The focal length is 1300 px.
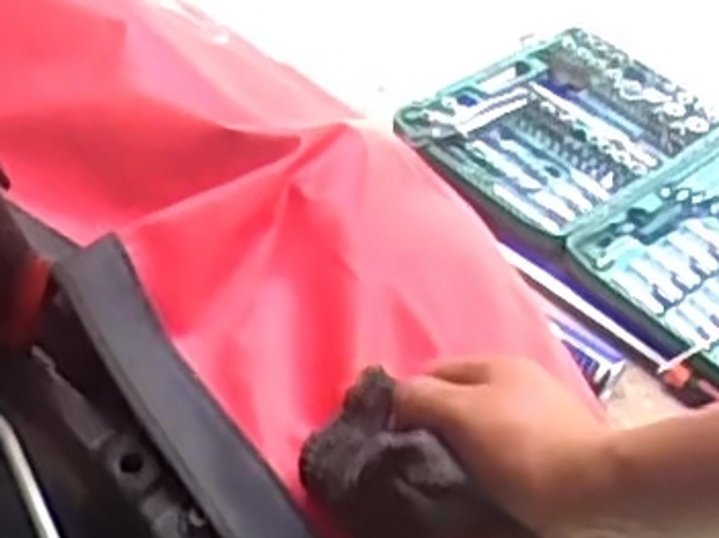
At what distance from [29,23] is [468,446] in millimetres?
412

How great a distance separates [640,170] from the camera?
189.7 cm

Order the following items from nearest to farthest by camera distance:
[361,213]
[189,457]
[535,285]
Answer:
[189,457]
[361,213]
[535,285]

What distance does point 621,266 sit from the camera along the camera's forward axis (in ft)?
5.722

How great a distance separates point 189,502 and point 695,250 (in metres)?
1.327

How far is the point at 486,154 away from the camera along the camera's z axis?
71.95 inches

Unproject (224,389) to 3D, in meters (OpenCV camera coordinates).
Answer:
(-0.067, 0.060, 0.648)

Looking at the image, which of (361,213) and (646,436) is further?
(361,213)

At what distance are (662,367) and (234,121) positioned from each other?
40.30 inches

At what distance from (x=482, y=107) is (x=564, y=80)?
0.197m

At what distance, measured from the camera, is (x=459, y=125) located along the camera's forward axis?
6.045 ft

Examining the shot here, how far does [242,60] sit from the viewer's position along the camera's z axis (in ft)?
2.852

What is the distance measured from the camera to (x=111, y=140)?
0.729 m

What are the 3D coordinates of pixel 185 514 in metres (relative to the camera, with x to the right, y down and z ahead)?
(-0.079, 0.111, 0.592)

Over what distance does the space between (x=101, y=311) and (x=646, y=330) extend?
3.703ft

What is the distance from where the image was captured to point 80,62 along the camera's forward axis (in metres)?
0.778

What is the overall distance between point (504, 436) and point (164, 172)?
262 millimetres

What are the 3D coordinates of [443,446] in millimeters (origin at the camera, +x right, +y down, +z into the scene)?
(37, 78, 573)

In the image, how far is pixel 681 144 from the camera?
1.969 meters

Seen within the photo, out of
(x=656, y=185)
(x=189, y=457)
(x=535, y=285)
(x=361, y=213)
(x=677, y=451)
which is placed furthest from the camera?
(x=656, y=185)

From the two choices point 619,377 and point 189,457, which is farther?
point 619,377

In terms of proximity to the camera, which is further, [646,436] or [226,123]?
[226,123]

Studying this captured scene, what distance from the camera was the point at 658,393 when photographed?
5.305ft
